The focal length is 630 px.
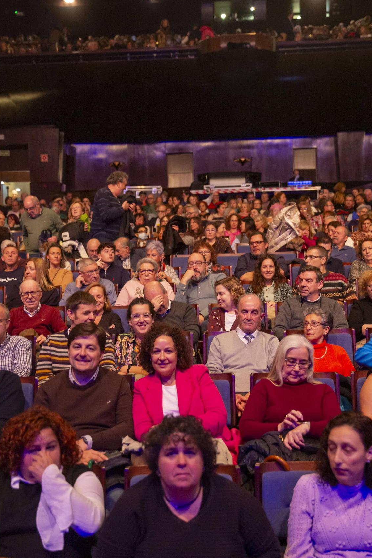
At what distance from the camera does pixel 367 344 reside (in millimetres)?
3094

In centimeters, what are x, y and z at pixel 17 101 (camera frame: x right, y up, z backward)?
(-351, 369, -1322)

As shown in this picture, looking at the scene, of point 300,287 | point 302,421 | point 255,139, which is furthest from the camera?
point 255,139

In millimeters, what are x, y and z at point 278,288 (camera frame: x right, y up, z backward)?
(657, -71, -4472)

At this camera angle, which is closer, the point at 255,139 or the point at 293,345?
the point at 293,345

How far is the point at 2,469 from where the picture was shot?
191 cm

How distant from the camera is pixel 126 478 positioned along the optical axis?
2052 millimetres

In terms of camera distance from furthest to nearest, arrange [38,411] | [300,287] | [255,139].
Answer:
[255,139] > [300,287] > [38,411]

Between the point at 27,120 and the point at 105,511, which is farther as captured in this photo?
the point at 27,120

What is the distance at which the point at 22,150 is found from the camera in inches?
558

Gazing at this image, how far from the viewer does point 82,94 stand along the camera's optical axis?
13221mm

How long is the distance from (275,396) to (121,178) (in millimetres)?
3281

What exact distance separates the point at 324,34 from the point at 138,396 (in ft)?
38.4

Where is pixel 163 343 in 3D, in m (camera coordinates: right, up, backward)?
(-0.09, -0.27, -2.61)

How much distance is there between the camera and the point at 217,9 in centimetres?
1422

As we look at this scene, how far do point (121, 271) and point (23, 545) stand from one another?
349 centimetres

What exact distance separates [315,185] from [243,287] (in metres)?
8.86

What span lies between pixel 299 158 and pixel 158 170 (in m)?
3.42

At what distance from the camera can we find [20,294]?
4.56 meters

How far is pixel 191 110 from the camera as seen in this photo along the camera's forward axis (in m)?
13.9

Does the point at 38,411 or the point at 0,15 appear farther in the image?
the point at 0,15

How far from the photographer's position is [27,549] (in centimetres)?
181

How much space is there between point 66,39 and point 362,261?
33.7 ft
